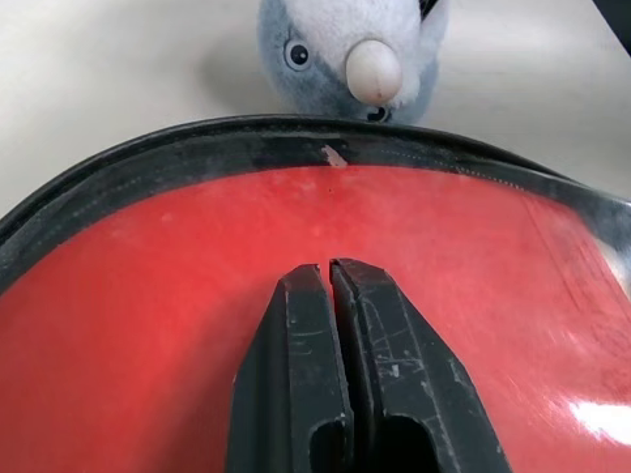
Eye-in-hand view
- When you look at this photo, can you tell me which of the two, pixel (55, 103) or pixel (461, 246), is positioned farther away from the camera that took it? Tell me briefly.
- From the camera's viewpoint, the farther of pixel (55, 103) and pixel (461, 246) is pixel (55, 103).
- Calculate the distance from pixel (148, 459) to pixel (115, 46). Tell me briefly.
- The straight-line distance between pixel (148, 459) and pixel (115, 46) is 17.7 centimetres.
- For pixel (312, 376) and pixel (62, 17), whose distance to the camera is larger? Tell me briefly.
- Between pixel (62, 17) and pixel (312, 376), the one that lies farther from the camera is pixel (62, 17).
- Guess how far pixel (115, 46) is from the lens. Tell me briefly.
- The camera is separated from pixel (115, 46) by 20.4 centimetres.
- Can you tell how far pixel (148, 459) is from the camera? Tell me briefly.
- From where the picture was taken, pixel (148, 459) is about 8.3 centimetres away.
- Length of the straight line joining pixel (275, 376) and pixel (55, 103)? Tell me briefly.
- Pixel (275, 376) and pixel (55, 103) sit about 15.5 centimetres from each other.
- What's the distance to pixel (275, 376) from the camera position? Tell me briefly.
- In camera coordinates, pixel (275, 376) has a depth of 6.6 centimetres.
